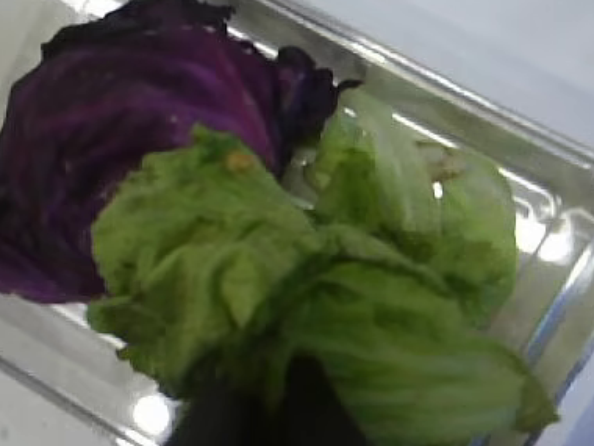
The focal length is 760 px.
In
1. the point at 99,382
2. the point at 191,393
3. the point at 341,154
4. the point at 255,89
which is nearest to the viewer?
the point at 191,393

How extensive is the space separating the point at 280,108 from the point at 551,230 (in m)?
0.096

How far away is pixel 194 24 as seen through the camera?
0.765 feet

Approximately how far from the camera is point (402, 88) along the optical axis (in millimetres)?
251

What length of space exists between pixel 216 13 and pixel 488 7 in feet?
0.297

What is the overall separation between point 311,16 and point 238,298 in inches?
6.64

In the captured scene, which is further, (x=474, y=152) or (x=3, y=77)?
(x=3, y=77)

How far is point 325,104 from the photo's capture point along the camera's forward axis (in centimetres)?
24.2

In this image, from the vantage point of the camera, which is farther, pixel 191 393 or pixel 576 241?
pixel 576 241

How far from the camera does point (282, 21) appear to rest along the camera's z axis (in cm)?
25.6

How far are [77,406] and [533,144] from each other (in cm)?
18.0

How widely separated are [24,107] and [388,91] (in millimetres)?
117

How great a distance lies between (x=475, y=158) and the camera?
0.816 feet

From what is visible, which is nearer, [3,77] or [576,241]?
[576,241]

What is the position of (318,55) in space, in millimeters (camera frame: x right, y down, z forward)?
(7, -56, 255)

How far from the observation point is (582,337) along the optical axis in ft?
0.823

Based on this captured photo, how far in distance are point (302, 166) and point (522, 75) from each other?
0.078m

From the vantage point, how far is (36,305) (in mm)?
272

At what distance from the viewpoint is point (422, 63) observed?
0.254 metres

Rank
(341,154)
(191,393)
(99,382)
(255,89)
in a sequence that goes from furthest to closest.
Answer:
(99,382) → (341,154) → (255,89) → (191,393)

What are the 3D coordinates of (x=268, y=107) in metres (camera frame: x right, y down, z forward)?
(-0.009, -0.034, 0.224)

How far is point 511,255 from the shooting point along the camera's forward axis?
0.238 meters

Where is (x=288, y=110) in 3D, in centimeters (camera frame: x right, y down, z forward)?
(-0.3, -3.4, 23.0)
